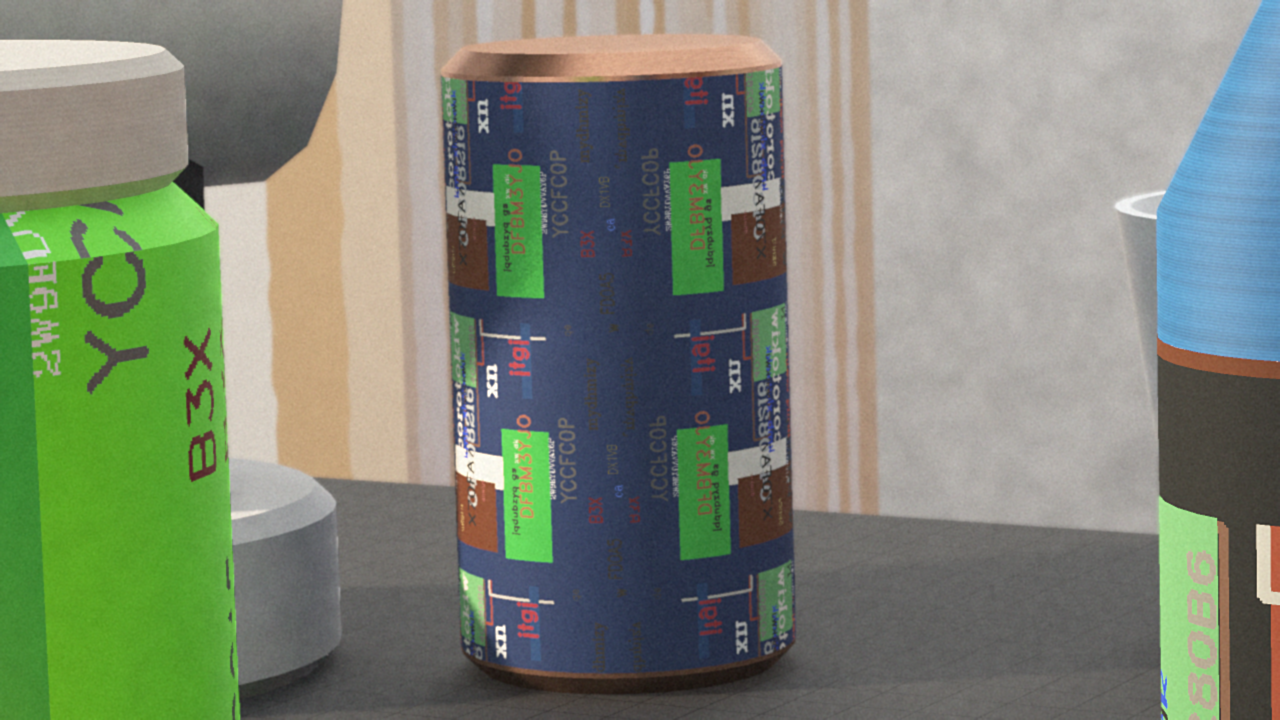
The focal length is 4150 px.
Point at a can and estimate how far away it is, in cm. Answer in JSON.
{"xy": [620, 360], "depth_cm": 77.7}
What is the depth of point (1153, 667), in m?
0.80
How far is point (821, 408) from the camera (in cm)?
256.8
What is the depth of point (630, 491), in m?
0.78
